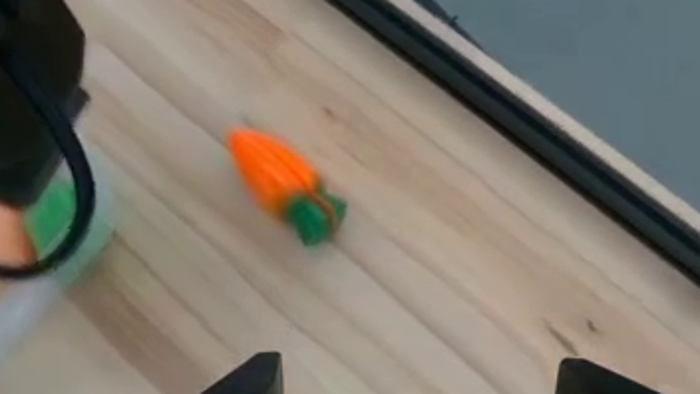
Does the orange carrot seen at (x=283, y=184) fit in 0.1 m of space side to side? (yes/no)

yes

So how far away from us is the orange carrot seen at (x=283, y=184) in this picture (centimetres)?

The camera is 40.0 cm from the orange carrot seen at (x=283, y=184).

